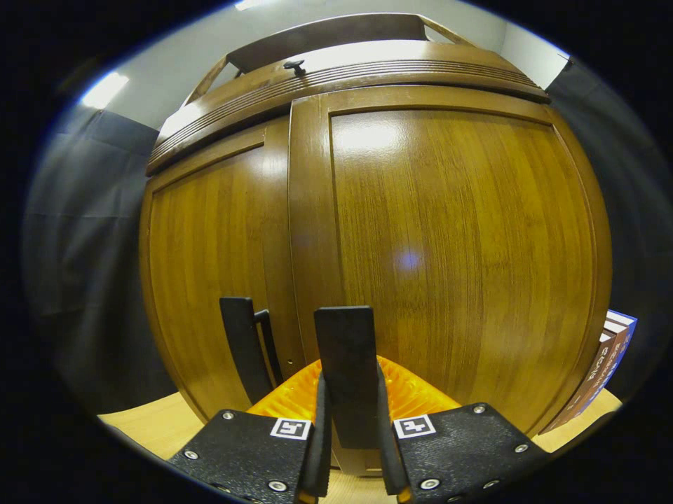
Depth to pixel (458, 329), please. ~4.6 inches
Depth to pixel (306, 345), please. ~5.2 inches
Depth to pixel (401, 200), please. ~5.0 inches
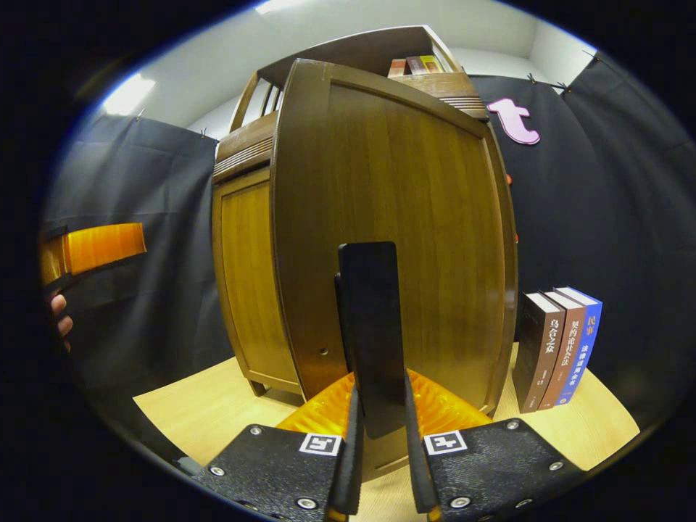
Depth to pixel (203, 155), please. ~41.2 inches
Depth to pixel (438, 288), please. ~6.2 inches
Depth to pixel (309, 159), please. ~4.8 inches
